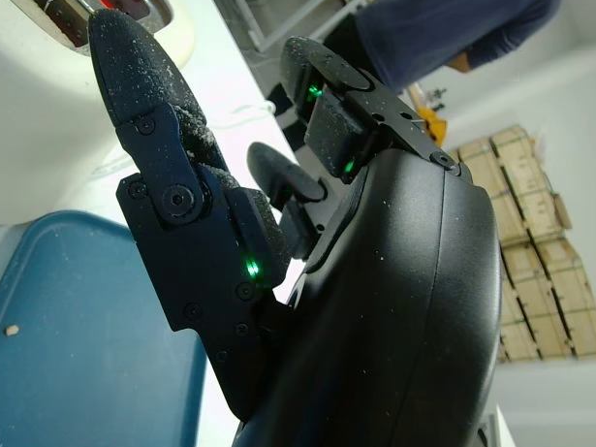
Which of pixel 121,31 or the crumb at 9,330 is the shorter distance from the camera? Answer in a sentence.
Pixel 121,31 is nearer the lens.
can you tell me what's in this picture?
a black robot hand with small green lights and pale powder on its fingers is held over a blue tray, with a person in dark clothes and stacked brown boxes in the background.
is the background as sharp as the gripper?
no, the background looks softer and blurrier than the gripper.
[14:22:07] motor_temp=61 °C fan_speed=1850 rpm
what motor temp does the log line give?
61 °c
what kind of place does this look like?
it looks like an indoor room with white walls and a white work surface.
